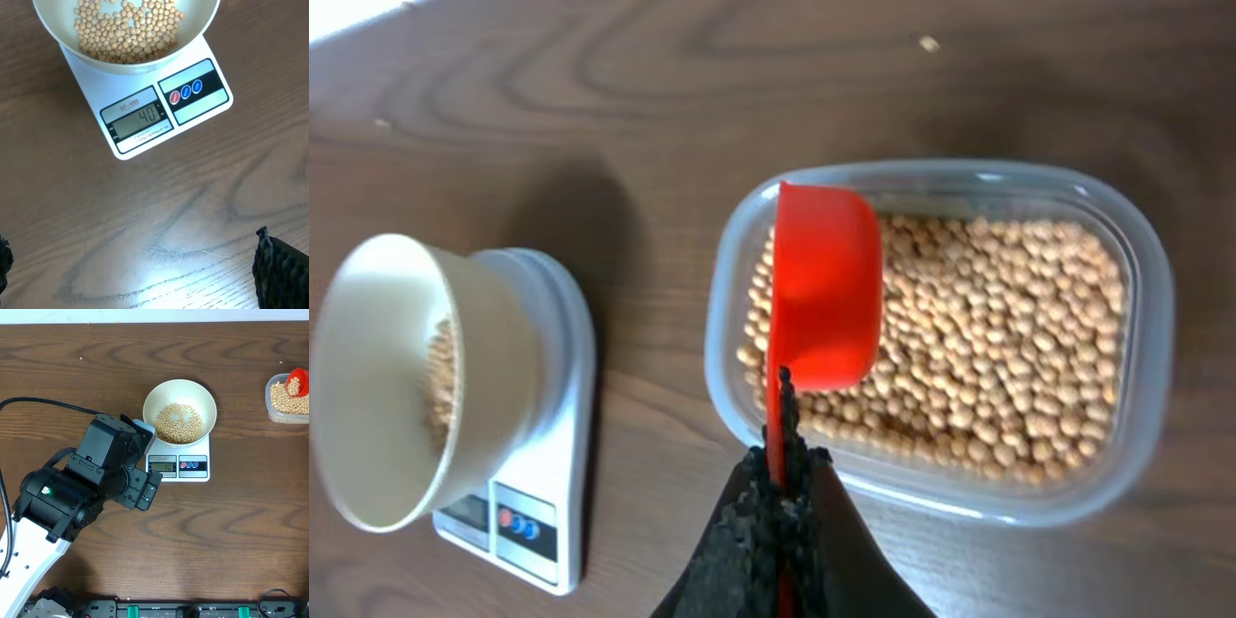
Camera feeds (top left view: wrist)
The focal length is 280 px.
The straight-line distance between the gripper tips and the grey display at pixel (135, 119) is 0.229 m.
